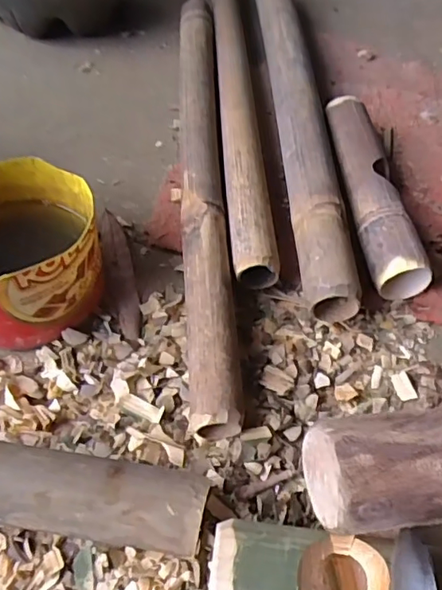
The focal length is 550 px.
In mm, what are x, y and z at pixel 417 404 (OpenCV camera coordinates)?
(181, 101, 496)

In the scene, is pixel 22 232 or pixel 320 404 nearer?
pixel 320 404

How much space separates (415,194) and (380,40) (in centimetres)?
34.6

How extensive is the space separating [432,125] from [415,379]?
37.6cm

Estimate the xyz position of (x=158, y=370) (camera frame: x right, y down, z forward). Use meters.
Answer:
(-0.055, 0.067, 0.489)

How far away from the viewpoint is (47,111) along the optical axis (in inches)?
27.61

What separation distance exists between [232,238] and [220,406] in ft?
0.585

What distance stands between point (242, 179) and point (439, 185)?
9.85 inches

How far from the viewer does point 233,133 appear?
2.024 ft

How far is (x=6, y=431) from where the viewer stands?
0.459 metres

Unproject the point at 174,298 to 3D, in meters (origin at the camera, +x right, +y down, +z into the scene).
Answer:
(-0.047, 0.004, 0.546)

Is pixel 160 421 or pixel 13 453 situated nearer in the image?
pixel 13 453

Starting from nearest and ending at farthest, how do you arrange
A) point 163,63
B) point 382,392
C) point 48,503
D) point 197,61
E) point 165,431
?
point 48,503 < point 165,431 < point 382,392 < point 197,61 < point 163,63

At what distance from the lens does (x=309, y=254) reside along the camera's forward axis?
0.514m

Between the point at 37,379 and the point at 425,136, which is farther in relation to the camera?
the point at 425,136

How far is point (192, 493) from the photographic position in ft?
1.239

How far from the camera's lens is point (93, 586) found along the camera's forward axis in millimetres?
396

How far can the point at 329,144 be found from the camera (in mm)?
604

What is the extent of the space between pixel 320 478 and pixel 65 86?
24.78 inches

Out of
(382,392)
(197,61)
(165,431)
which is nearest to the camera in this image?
(165,431)

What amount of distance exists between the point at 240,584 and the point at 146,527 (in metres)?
0.077

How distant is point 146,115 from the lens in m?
0.717

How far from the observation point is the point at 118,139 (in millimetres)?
683
